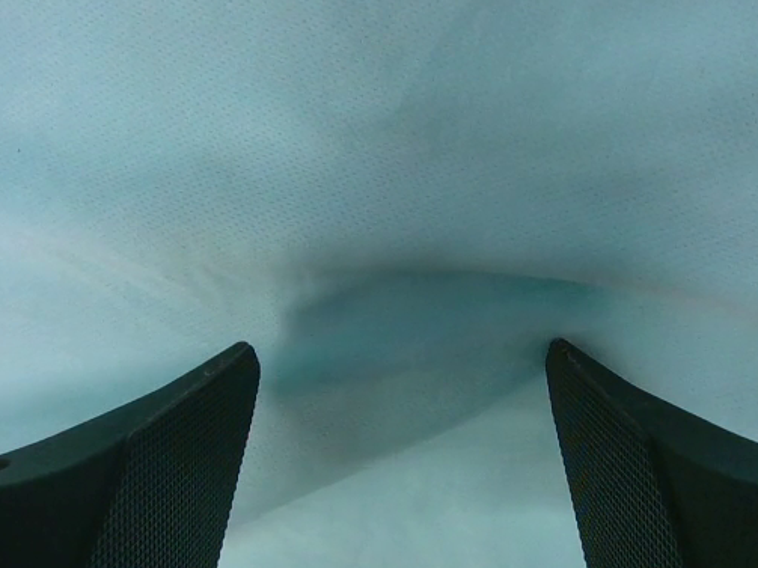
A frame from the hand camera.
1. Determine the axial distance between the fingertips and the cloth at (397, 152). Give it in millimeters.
Approx. 30 millimetres.
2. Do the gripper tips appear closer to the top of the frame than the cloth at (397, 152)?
No.
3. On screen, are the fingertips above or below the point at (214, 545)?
Above.
